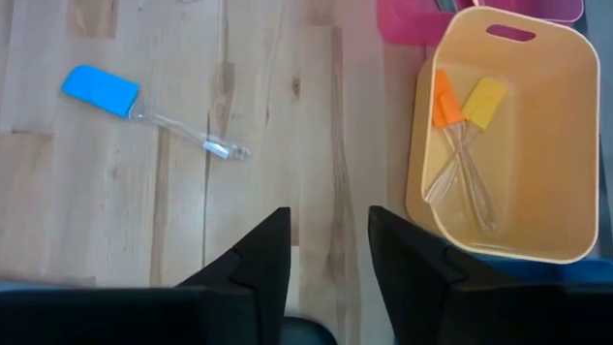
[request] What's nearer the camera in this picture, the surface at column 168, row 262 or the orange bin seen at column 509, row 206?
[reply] surface at column 168, row 262
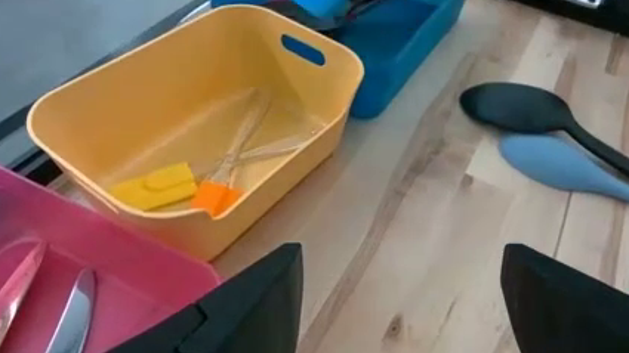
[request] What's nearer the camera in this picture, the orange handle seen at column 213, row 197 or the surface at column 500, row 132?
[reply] orange handle seen at column 213, row 197
